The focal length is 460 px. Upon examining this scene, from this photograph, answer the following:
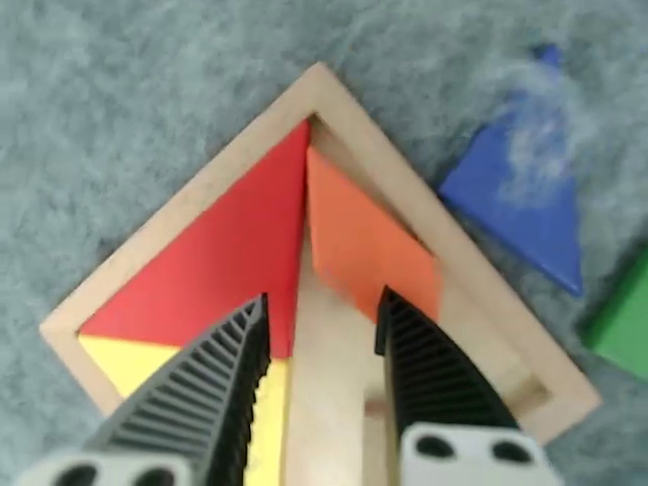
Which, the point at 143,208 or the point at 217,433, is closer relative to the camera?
the point at 217,433

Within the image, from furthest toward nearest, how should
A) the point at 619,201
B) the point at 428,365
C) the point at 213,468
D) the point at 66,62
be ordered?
the point at 66,62, the point at 619,201, the point at 428,365, the point at 213,468

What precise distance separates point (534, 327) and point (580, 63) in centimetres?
7.0

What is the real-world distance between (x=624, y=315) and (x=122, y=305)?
143 mm

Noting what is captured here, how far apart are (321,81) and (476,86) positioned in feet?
0.138

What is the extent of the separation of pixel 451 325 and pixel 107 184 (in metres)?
0.116

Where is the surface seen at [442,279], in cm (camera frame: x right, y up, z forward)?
(3.4, -1.0, 13.0)

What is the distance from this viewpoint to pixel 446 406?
0.086 meters

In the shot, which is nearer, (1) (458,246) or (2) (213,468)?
(2) (213,468)

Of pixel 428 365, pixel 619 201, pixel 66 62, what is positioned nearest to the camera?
pixel 428 365

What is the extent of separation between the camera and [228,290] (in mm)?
137

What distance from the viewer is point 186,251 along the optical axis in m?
0.138

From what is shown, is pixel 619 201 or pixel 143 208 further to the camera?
pixel 143 208

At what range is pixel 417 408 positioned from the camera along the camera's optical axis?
0.281ft

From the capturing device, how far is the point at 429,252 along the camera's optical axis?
0.127 metres

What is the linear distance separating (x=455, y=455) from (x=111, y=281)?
0.375 feet

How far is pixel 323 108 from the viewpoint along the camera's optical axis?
0.124 metres

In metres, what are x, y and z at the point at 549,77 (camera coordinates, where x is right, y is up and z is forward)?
(0.060, 0.044, 0.121)

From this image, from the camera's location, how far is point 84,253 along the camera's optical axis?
6.01 inches

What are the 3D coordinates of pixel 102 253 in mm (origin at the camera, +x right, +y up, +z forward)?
(-73, -3, 152)

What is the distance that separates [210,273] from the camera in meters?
0.138

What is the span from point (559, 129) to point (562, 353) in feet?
0.195

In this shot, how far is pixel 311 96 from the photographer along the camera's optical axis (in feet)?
0.403
